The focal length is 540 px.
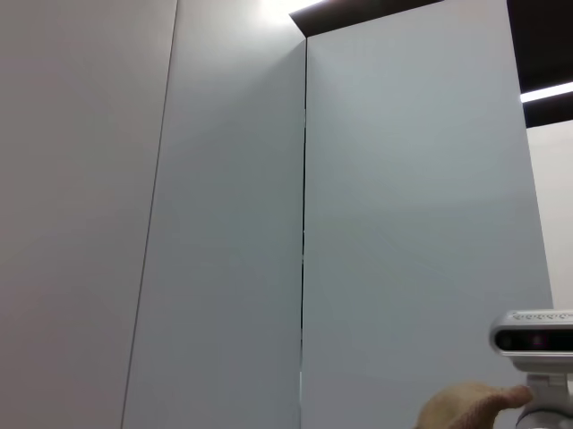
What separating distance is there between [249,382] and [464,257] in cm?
41.2

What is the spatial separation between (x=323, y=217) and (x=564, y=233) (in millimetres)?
1799

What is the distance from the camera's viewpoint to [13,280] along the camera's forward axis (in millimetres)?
500

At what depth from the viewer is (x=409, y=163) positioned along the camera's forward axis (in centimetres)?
103.4

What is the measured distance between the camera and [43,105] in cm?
55.6

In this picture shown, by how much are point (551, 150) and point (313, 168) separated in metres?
1.943

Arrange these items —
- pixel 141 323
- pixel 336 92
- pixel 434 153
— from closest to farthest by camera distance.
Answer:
pixel 141 323
pixel 434 153
pixel 336 92

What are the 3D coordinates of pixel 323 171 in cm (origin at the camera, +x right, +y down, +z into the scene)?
(9.0, -9.6, 113.0)

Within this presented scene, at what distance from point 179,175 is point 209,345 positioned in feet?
0.789

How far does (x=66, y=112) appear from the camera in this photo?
0.582m

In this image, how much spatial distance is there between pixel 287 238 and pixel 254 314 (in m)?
0.200

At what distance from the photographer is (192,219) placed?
76.3cm

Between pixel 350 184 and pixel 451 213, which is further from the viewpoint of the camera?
pixel 350 184

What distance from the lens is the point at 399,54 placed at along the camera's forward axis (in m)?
1.127

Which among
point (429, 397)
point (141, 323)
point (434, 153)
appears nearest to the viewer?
point (141, 323)

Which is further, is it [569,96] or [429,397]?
[569,96]

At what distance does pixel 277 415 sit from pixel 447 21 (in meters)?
0.818

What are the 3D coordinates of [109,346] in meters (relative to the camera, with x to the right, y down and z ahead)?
(-0.184, 0.140, 0.593)

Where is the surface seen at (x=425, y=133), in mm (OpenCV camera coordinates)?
(274, -158, 1035)

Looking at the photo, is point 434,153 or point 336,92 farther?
point 336,92

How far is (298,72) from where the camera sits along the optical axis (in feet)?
3.940

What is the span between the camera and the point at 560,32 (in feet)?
10.667

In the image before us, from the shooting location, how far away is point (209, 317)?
76.9cm
